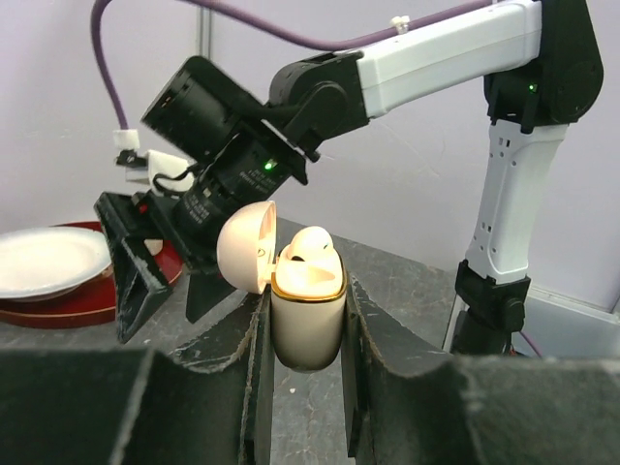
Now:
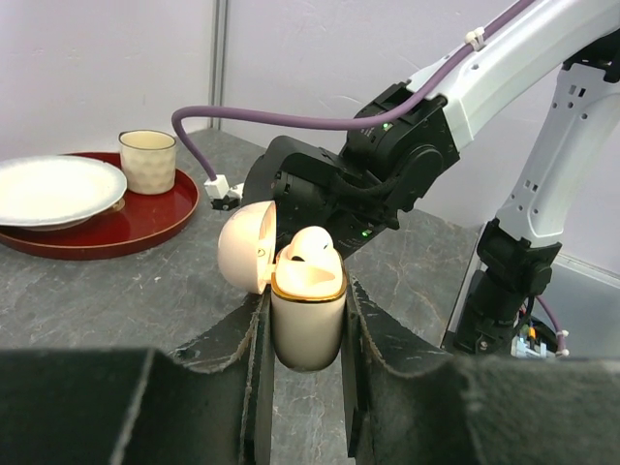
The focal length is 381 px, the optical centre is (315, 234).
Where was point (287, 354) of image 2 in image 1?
on the gripper
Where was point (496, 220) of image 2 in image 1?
[465, 260]
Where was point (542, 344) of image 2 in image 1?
hidden
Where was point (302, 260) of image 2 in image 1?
moved
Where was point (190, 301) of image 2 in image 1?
hidden
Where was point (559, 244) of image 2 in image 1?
[528, 279]
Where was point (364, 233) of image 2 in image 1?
moved
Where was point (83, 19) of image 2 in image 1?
[76, 102]
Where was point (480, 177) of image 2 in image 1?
[455, 222]
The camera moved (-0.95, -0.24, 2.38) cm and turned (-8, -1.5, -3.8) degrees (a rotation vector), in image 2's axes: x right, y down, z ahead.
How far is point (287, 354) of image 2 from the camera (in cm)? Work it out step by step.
Same point in image 1: it moves with the camera, so can't triangulate
Depth by eye ~ 11.0 cm
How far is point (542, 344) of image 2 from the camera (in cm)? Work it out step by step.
Same point in image 1: hidden, so can't triangulate
Depth by eye ~ 52.4 cm
